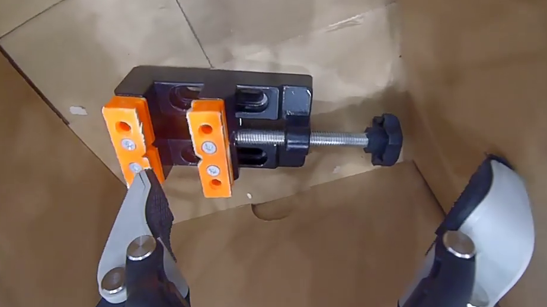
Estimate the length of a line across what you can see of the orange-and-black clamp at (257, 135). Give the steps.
True span ~ 15.7 cm
Edge pixels: (107, 126), (401, 144)
Span in the image = sqrt((401 - 107)**2 + (144 - 126)**2) = 295 px
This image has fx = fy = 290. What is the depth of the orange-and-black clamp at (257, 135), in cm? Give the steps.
Depth = focal length * true span / span in the image = 290 * 15.7 / 295 = 15.4 cm
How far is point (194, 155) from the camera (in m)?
0.17
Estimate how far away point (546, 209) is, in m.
0.08
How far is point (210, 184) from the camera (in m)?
0.16
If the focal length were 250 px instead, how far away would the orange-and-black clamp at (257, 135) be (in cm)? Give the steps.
Depth = focal length * true span / span in the image = 250 * 15.7 / 295 = 13.3 cm
